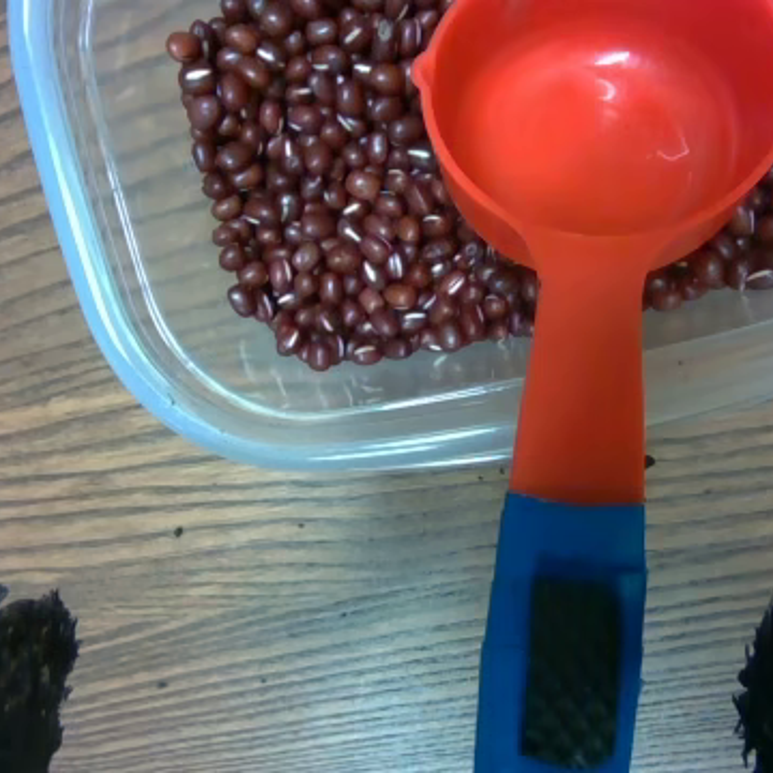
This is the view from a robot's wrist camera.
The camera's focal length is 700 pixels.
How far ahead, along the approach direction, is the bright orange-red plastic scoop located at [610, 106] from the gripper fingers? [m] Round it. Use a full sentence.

The axial distance from the jaws to the bright orange-red plastic scoop located at [610, 106] is 0.08 metres.

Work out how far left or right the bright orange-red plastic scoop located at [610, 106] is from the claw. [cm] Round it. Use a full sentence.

The left-right offset of the bright orange-red plastic scoop located at [610, 106] with respect to the end effector is 4 centimetres to the right.

